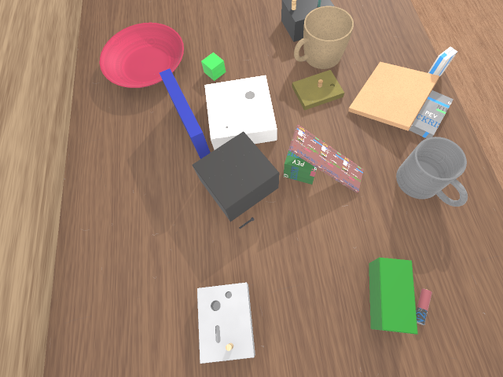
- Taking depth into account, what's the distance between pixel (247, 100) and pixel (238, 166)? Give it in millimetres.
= 152
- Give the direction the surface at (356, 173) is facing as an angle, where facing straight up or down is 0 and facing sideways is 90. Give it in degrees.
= 35
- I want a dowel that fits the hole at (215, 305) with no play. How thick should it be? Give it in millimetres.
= 15
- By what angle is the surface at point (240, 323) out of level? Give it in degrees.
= 0
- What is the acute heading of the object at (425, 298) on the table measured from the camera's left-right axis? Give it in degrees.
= 66
